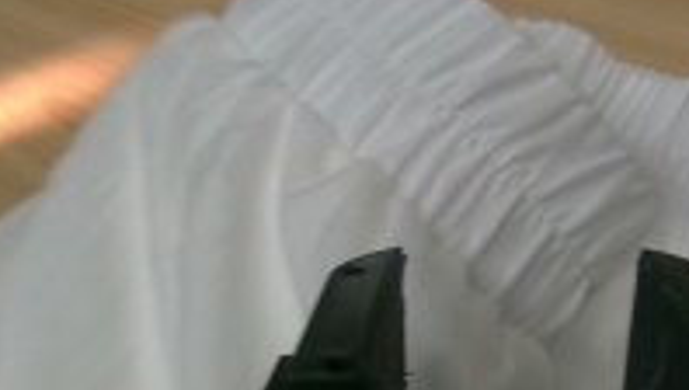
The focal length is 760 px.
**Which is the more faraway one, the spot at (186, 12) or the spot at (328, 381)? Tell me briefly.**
Probably the spot at (186, 12).

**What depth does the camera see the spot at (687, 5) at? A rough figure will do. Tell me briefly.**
Roughly 202mm.

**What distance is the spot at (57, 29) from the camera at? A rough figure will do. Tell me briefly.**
I'd say 306mm.

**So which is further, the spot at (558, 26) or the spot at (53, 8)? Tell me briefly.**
The more distant is the spot at (53, 8).

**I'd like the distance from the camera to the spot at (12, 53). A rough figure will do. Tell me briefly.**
The camera is 309mm from the spot at (12, 53).

